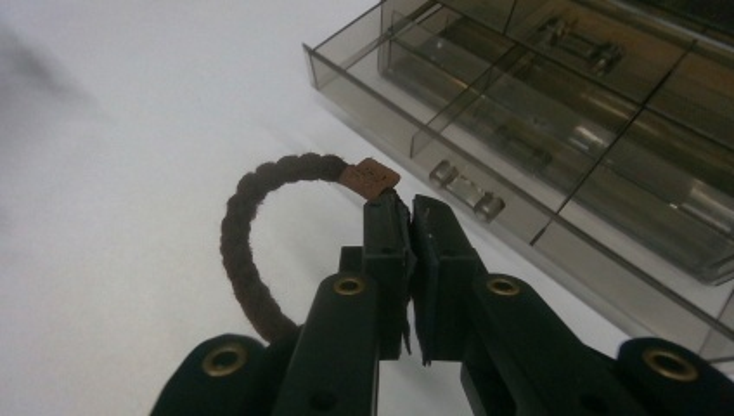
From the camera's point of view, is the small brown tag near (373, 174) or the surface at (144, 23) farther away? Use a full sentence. Of the surface at (144, 23) and the small brown tag near (373, 174), the one sitting further away is the surface at (144, 23).
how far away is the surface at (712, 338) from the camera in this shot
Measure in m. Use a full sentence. From the lens, the surface at (712, 338) is about 0.129 meters away.
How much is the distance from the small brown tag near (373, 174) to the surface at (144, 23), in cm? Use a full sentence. The small brown tag near (373, 174) and the surface at (144, 23) are 31.3 centimeters apart.
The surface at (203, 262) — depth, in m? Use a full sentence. The range from the camera to the surface at (203, 262) is 0.203 meters.
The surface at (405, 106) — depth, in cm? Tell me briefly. The depth of the surface at (405, 106) is 26.2 centimeters.
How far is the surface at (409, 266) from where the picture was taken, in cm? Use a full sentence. The surface at (409, 266) lies at roughly 8.7 centimeters from the camera.
